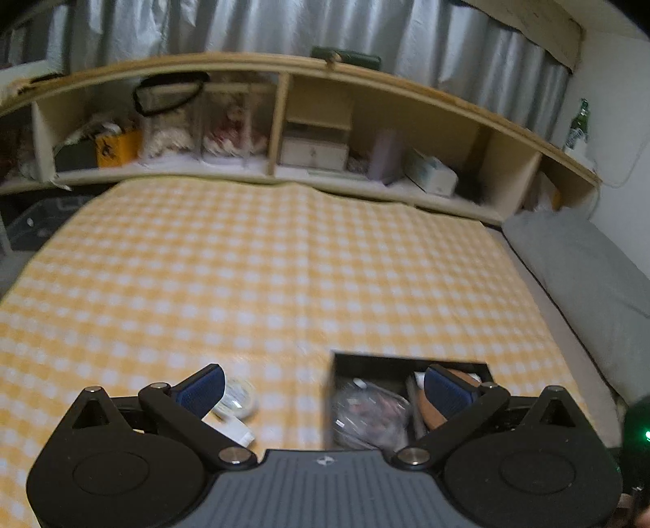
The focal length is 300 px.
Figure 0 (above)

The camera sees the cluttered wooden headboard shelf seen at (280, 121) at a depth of 57.1 cm.
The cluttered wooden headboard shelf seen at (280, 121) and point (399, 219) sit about 34.3 cm from each other.
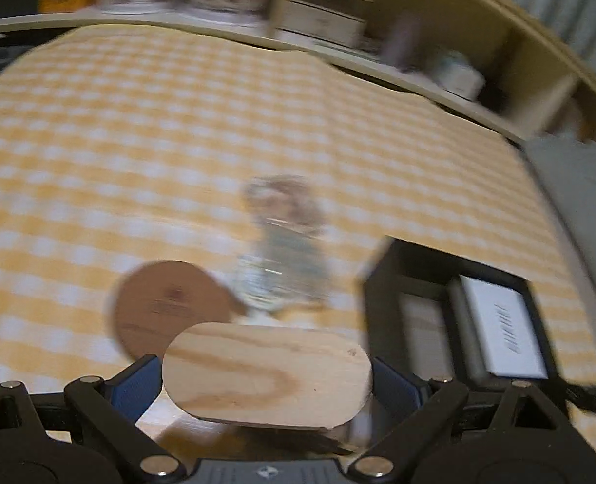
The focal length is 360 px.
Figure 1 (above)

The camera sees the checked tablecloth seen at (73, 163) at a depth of 32.0 cm.
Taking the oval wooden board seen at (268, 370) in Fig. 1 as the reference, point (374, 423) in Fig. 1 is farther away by 12.3 cm.
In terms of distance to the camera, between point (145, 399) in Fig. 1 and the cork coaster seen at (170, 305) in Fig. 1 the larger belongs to the cork coaster seen at (170, 305) in Fig. 1.
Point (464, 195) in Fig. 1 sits 53.8 cm from the camera.
